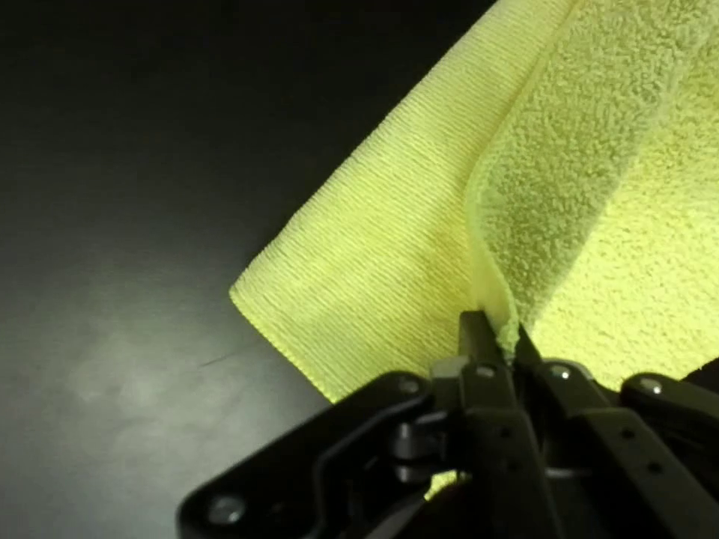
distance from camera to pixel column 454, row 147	228 millimetres
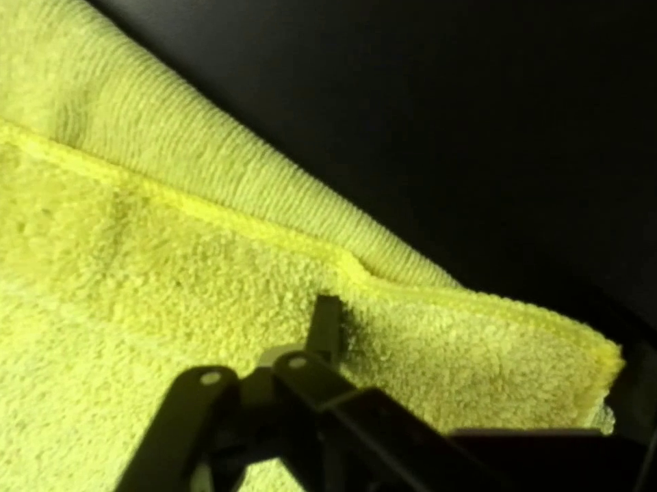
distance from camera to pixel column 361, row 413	92 millimetres
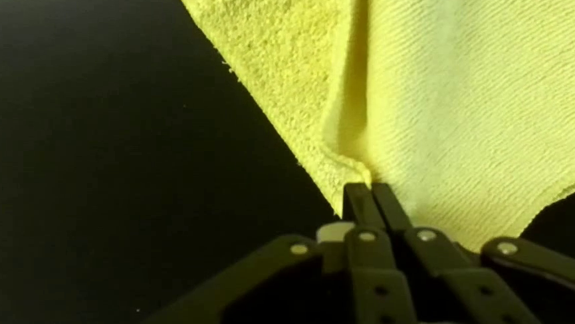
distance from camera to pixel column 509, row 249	121 millimetres
